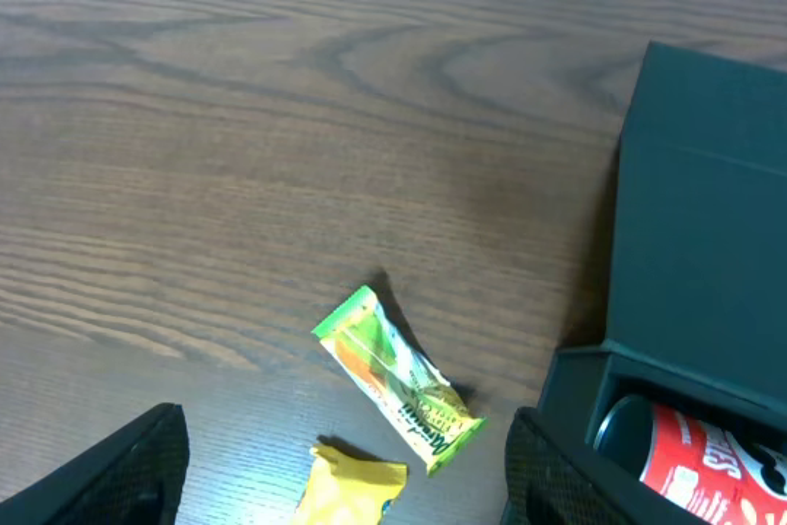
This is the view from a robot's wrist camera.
<question>Current distance from fingertips to the lid at pixel (733, 327)?</question>
<answer>approx. 25.3 cm</answer>
<question>Current distance from fingertips to the yellow packet at pixel (354, 486)?</question>
<answer>approx. 22.4 cm</answer>
<question>Current distance from fingertips to the red can at pixel (720, 474)?</question>
<answer>approx. 20.5 cm</answer>
